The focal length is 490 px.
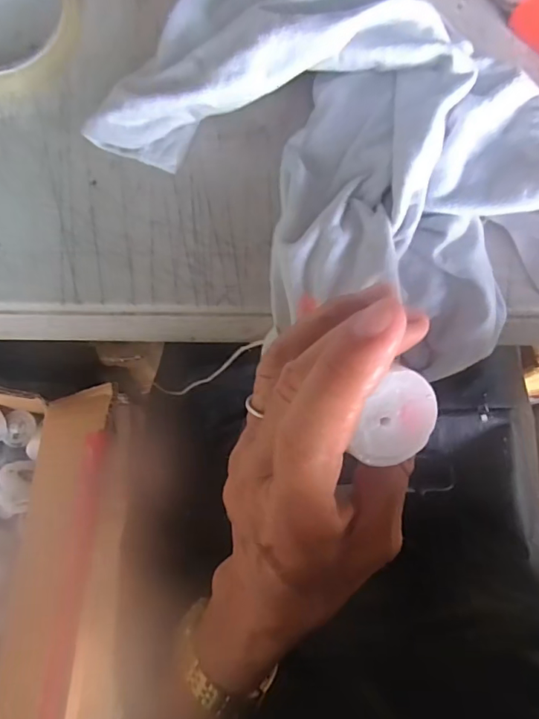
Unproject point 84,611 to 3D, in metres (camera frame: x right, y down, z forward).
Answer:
(-0.167, 0.228, 0.408)

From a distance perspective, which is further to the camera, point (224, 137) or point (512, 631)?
point (512, 631)

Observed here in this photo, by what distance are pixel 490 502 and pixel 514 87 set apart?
26.4 cm

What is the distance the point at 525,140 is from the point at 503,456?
0.217 m

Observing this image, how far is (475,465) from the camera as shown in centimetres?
37.4

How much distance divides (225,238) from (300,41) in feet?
0.297

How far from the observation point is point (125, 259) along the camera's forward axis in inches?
10.24

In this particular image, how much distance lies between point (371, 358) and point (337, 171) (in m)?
0.162

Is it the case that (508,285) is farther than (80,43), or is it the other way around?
(80,43)

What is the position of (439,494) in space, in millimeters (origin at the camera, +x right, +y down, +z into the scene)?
(130, 105, 376)

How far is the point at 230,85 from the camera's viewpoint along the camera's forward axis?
0.808ft

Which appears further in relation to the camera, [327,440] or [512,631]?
[512,631]

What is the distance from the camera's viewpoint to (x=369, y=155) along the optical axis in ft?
0.823

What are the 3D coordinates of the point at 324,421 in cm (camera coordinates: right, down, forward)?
(1.4, 1.6, 12.5)

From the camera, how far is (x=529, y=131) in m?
0.249

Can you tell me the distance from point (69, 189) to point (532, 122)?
23.1cm

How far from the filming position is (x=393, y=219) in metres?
0.233

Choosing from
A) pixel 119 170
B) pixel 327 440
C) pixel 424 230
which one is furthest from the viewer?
pixel 119 170

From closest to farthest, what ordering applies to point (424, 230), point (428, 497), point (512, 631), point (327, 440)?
point (327, 440) < point (424, 230) < point (512, 631) < point (428, 497)

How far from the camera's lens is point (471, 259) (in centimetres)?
23.8

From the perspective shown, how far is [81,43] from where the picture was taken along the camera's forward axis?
28.9 cm

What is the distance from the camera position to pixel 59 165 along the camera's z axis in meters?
0.273

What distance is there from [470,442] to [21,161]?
1.154 feet
